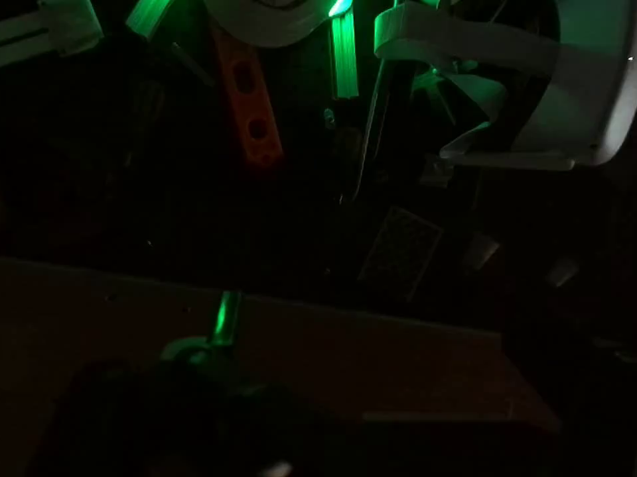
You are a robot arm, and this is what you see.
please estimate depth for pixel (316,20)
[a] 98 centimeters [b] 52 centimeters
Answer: b
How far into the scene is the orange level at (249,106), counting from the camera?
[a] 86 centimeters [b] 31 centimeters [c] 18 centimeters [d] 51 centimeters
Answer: d
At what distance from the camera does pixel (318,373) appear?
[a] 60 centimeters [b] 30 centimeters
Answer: a
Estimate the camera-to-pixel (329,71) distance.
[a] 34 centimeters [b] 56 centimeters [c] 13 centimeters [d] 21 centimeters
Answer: b
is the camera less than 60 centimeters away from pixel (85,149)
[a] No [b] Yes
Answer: b
